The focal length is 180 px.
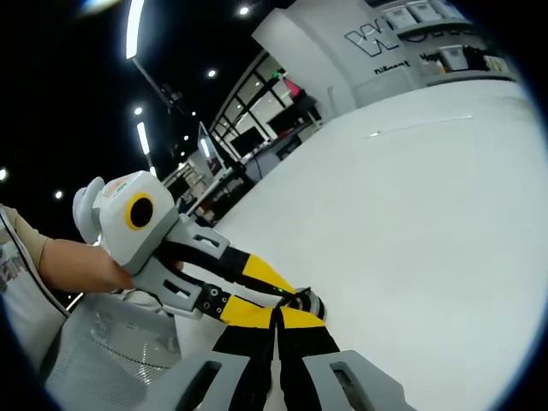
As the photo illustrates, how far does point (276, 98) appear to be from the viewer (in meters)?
2.660

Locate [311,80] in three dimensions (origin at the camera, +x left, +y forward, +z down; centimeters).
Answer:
(-40.2, 161.1, -158.1)

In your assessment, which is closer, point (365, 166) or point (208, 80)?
point (365, 166)

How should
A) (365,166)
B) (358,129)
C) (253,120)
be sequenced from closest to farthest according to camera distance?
1. (365,166)
2. (358,129)
3. (253,120)

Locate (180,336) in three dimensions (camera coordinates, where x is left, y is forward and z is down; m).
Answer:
(0.153, 0.213, 0.189)

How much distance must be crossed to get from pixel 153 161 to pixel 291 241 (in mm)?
4178

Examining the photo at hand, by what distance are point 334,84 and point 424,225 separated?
79.88 inches

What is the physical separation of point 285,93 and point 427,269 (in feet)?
10.540

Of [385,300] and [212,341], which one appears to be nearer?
[385,300]

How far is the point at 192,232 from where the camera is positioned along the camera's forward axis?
153 millimetres

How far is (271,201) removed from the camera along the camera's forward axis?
43.1 cm

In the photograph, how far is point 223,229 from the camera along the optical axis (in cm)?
51.6

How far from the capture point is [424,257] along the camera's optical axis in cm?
10.6

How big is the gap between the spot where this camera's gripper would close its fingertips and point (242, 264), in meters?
0.044

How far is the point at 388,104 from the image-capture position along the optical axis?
54.7cm

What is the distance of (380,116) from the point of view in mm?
472

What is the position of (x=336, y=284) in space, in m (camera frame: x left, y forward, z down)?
(-0.053, 0.147, 0.060)

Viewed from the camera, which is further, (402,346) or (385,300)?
(385,300)

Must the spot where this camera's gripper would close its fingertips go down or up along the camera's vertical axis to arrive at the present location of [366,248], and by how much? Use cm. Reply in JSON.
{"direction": "up", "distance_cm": 3.2}

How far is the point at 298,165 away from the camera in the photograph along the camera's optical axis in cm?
55.2

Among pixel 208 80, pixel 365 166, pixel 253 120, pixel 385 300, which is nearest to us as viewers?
pixel 385 300

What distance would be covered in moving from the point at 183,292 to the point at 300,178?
37.7cm

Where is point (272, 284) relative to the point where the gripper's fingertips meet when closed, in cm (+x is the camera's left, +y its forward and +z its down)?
(0.7, 1.4, -0.7)

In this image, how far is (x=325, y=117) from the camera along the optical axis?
73.17 inches

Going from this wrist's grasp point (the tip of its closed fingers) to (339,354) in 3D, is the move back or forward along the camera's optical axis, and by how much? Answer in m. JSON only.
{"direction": "back", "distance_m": 0.075}

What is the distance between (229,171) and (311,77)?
70.52 inches

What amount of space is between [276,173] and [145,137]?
8.994ft
